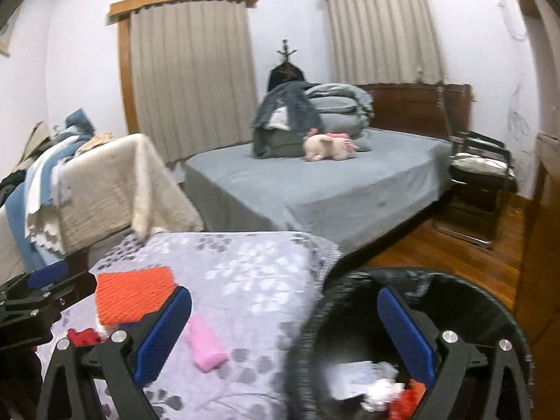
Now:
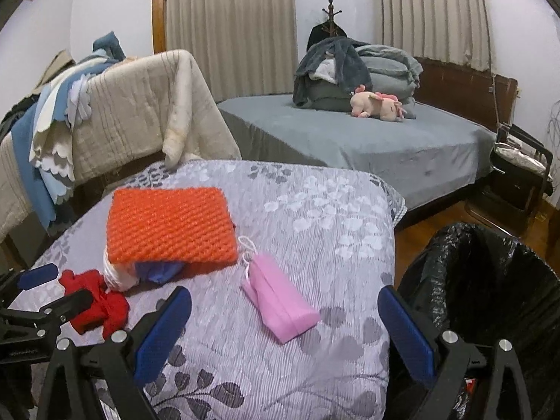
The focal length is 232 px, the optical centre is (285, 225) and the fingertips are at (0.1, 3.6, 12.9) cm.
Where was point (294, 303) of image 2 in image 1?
[210, 347]
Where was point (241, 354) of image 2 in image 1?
[183, 379]
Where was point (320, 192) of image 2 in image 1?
[249, 257]
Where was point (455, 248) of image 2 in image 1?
[345, 296]
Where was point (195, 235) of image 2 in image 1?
[153, 304]
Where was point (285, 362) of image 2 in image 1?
[207, 384]
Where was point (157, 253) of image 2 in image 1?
[130, 317]
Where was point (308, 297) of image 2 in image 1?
[225, 342]
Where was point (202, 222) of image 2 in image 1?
[157, 294]
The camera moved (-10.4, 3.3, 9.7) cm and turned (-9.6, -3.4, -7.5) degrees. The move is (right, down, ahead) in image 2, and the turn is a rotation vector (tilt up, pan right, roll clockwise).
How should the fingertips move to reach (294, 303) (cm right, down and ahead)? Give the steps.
Match in image 1: (210, 347)
Lens distortion: too large to triangulate
Depth ≈ 18.3 cm
Right of the camera ≈ 0.8 cm
Down from the camera ≈ 6.4 cm
From the fingertips = (right, down, depth) - fingertips = (0.8, 6.4, 18.3) - (0.1, 3.6, 12.9) = (0.7, 2.8, 5.4) cm
Between the fingers? no
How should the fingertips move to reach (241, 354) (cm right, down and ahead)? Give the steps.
Match in image 1: (183, 379)
Lens distortion: too large to triangulate
Depth ≈ 16.8 cm
Right of the camera ≈ -3.6 cm
Down from the camera ≈ 10.7 cm
From the fingertips = (right, down, depth) - fingertips = (-3.6, 10.7, 16.8) - (0.1, 3.6, 12.9) = (-3.7, 7.1, 3.9) cm
Between the fingers? no
